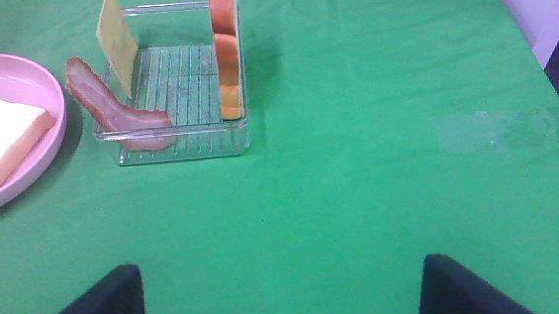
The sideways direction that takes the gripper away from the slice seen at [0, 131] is right.
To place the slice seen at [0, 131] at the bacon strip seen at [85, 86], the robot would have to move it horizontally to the right in the image.
